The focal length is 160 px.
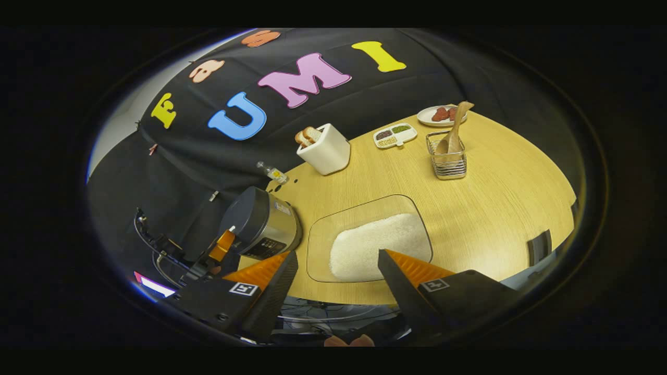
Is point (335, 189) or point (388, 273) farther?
point (335, 189)

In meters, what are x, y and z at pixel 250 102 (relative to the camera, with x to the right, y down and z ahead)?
(-0.424, -0.566, 0.546)

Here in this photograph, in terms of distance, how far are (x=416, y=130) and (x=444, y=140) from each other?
24.8 centimetres

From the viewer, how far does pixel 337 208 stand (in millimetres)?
496

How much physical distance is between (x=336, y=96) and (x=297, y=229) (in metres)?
0.684

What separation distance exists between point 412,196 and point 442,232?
0.441ft

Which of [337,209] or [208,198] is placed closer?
[337,209]

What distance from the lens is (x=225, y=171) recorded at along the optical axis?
82.2 cm

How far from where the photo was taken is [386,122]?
2.314 ft

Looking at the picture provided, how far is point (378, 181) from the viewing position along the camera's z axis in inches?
18.03

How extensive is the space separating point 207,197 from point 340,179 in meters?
0.954

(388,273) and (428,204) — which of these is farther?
(428,204)

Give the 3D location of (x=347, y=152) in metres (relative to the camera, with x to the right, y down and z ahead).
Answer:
(0.052, -0.213, 0.597)

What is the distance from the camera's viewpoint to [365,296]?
0.280 metres

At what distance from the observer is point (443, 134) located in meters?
0.368

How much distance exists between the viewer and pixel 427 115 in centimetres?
47.4

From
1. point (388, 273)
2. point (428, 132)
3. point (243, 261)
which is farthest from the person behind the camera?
point (243, 261)

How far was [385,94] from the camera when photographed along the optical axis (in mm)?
554

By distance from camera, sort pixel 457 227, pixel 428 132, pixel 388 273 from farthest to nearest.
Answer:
pixel 428 132 > pixel 457 227 > pixel 388 273

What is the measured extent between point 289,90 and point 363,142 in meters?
0.469

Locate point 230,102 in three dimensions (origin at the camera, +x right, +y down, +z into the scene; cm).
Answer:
(-55.3, -59.3, 50.4)

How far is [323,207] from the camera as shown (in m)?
0.540

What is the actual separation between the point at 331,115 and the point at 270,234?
0.673 metres
